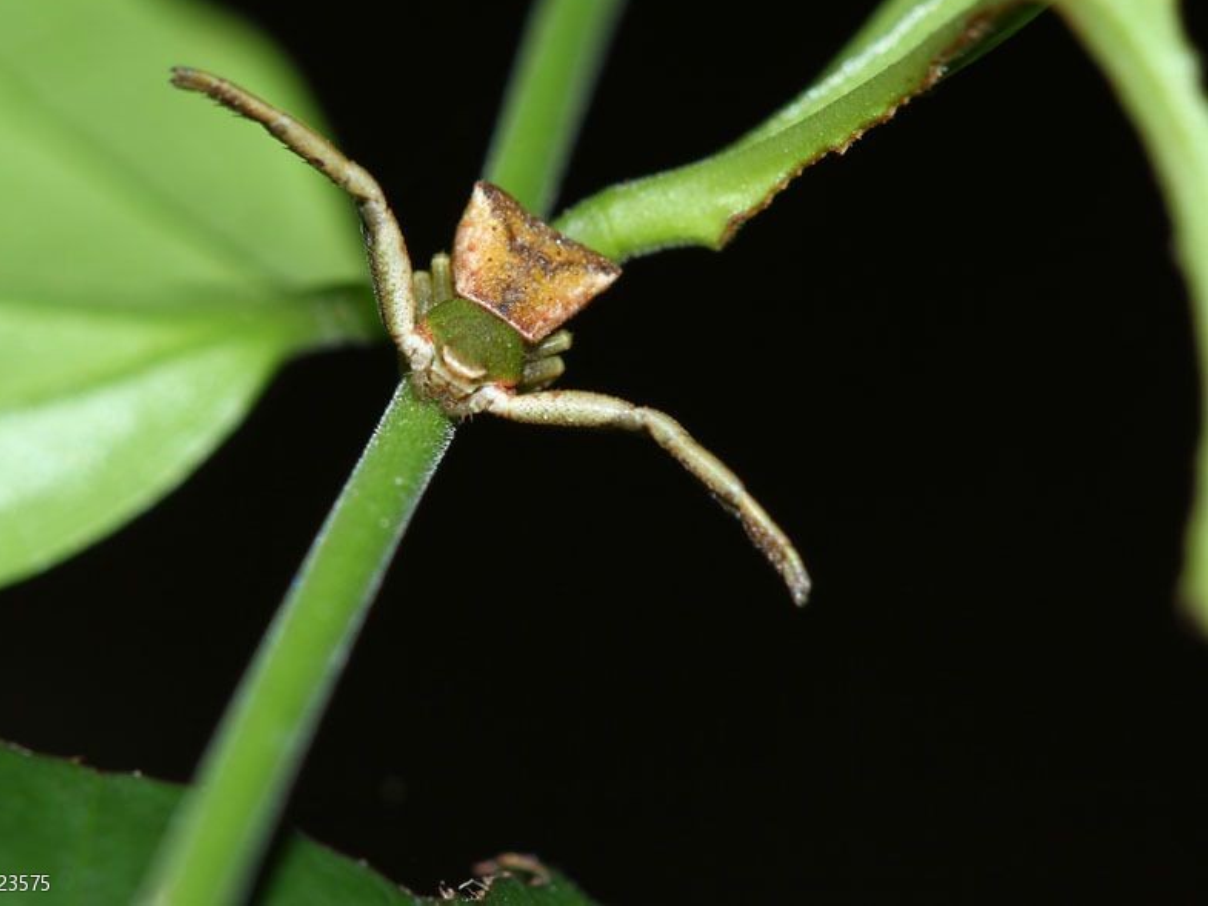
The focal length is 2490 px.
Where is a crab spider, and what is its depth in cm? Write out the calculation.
Location: (499, 316)
Endpoints: (180, 66), (808, 579)
Apparent size = √((808 - 180)² + (579 - 66)²) = 811 px
Real size ≈ 2.0 cm
Depth = focal length · real size / apparent size = 2490 · 2.0 / 811 = 6.1 cm
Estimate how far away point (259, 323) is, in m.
0.077
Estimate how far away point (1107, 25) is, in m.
0.050
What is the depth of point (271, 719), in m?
0.056
